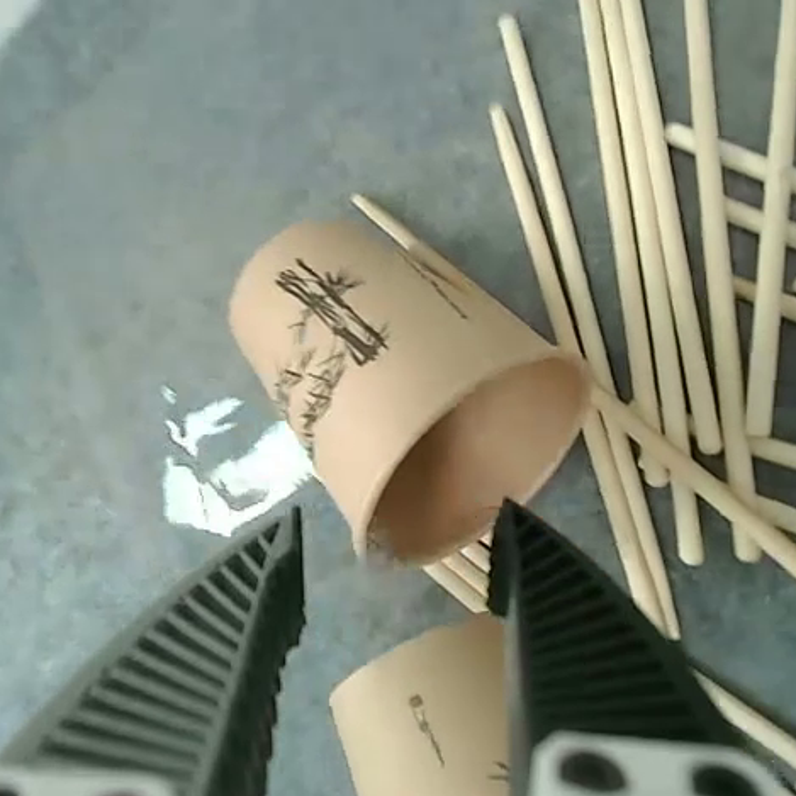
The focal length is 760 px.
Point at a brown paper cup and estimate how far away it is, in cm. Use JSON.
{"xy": [431, 408], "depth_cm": 16.2}
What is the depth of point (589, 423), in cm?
21.4
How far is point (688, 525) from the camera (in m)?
0.194
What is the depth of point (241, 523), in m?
0.281
